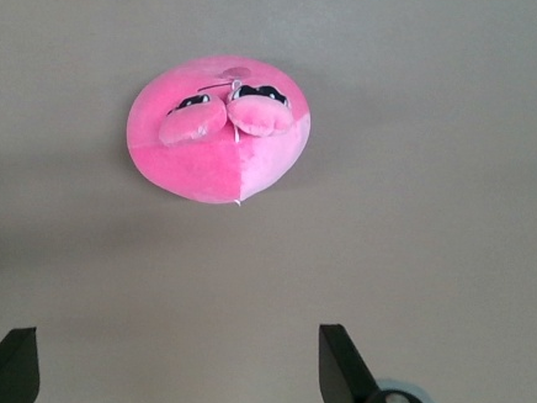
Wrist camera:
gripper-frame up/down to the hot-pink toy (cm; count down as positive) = -6
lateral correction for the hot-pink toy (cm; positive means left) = -2
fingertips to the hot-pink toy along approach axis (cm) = 22
